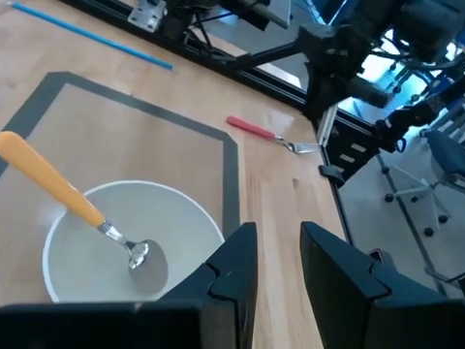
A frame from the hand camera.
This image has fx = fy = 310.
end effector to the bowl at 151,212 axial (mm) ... 187
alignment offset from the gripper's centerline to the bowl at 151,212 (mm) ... left by 107, down by 85
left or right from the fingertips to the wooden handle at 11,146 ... left
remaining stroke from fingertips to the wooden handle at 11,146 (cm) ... 11.2
